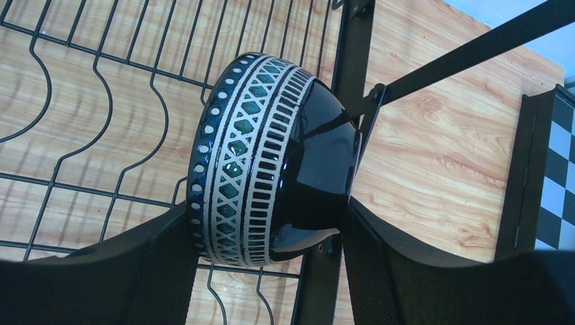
**Give your best guess for how wide the dark blue bowl is. Report lengths in mm.**
69 millimeters

**Camera distance of the dark blue bowl? Report lengths in mm.**
105 millimeters

